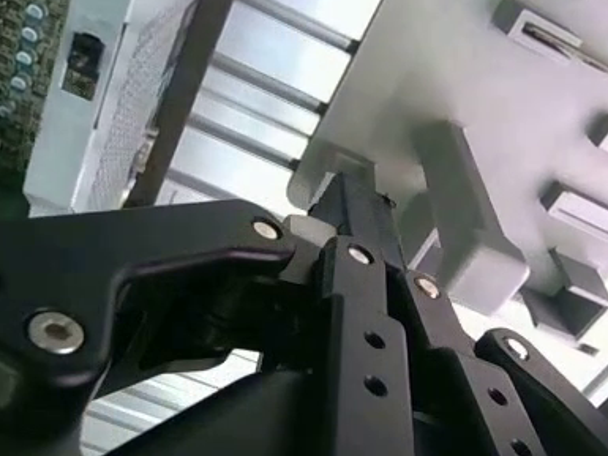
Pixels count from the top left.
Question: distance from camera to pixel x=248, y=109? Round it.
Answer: Maybe 37 cm.

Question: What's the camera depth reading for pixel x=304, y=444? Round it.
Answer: Depth: 8 cm.

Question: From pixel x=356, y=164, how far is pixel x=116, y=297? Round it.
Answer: That's roughly 29 cm.

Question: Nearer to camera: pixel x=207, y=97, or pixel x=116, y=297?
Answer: Pixel x=116, y=297 is closest.

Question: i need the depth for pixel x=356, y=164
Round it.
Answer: I'd say 37 cm.

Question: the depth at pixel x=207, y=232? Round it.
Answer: About 11 cm.

